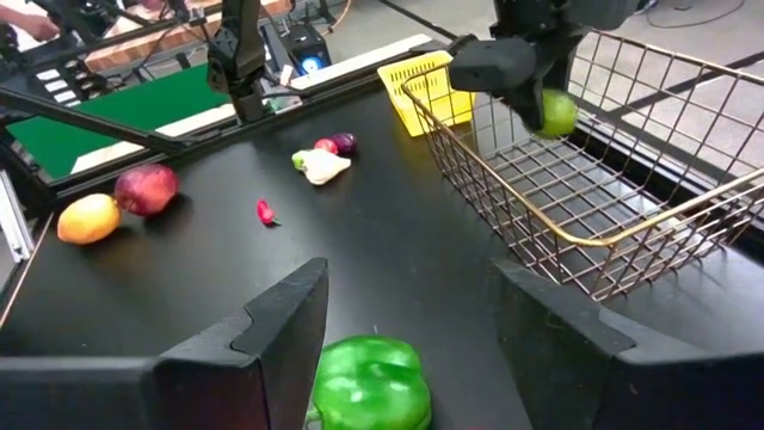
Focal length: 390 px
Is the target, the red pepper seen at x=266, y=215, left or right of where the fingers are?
left
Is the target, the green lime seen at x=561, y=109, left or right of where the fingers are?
right
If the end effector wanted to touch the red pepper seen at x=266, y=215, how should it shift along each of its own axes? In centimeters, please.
left by 15.3 centimeters, down by 11.6 centimeters and forward by 35.5 centimeters
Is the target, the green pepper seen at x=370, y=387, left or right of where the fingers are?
left
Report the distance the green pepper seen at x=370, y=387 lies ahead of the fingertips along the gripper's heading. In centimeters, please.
approximately 8.6 centimeters
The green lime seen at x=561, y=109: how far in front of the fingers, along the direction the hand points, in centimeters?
approximately 28.5 centimeters
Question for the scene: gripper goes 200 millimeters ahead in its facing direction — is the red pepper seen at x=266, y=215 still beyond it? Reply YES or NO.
YES
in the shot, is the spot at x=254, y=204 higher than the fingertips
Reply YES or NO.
YES
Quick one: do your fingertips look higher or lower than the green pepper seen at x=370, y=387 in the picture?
higher
